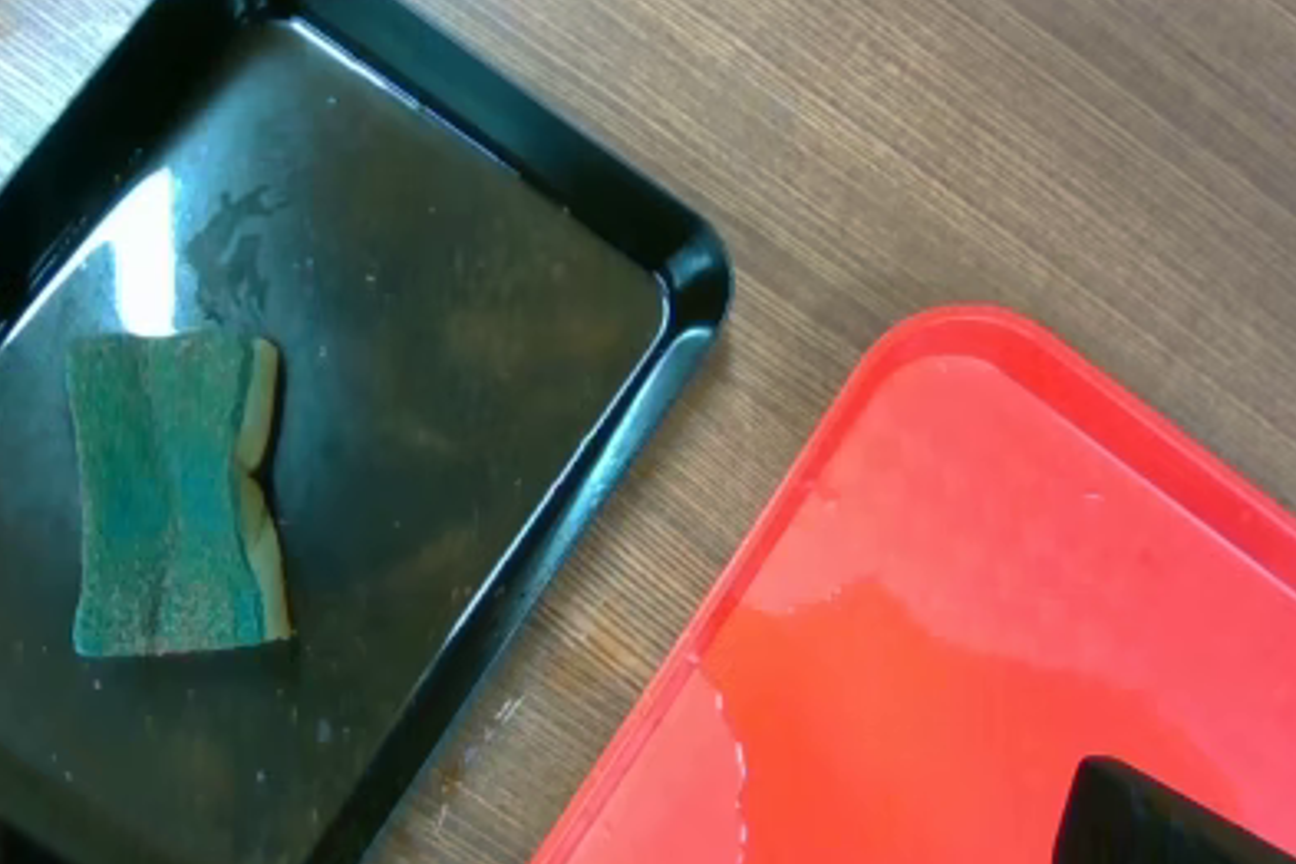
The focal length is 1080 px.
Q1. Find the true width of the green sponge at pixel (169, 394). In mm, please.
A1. The green sponge at pixel (169, 394): about 47 mm.

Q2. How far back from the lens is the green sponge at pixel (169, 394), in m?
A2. Around 0.303 m.

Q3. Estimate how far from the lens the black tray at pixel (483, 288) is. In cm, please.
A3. Roughly 34.4 cm.

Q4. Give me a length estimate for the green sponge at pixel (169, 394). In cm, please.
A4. Best guess, 8.8 cm.

